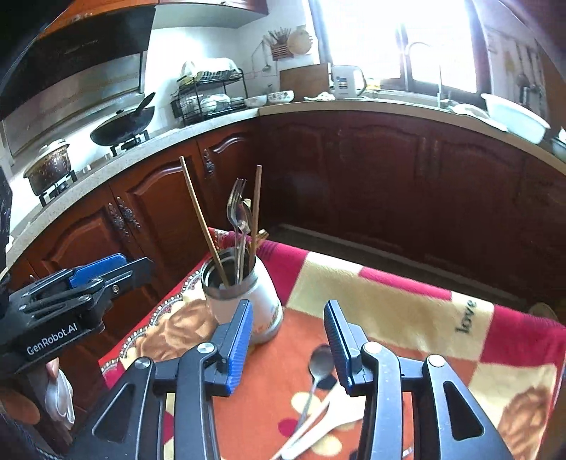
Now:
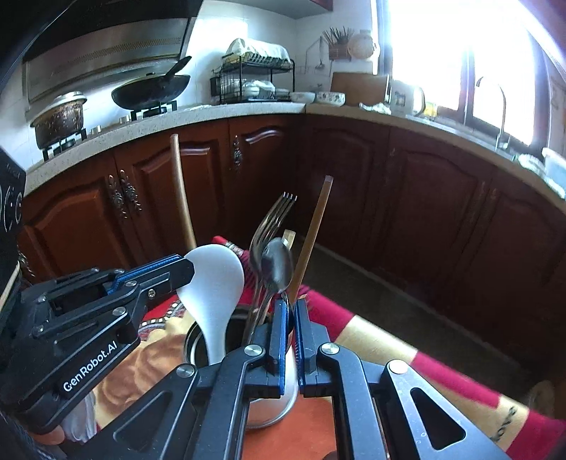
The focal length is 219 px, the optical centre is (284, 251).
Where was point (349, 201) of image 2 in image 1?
[313, 183]
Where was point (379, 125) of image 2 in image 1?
[325, 111]
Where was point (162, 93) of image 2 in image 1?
[135, 126]
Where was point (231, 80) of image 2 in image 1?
[190, 100]
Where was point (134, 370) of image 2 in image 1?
[164, 334]
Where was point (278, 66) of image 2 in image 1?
[228, 78]
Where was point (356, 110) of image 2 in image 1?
[303, 104]
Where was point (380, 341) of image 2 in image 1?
[331, 263]
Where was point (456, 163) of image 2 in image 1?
[395, 127]
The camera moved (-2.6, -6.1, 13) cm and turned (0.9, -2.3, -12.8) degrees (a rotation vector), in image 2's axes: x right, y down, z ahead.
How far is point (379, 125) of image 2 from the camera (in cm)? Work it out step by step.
Same point in image 1: (325, 111)
Lens distortion: too large to triangulate
Depth ≈ 64.9 cm
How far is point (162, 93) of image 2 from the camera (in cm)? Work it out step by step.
Same point in image 1: (135, 126)
Lens distortion: too large to triangulate
Depth ≈ 53.1 cm
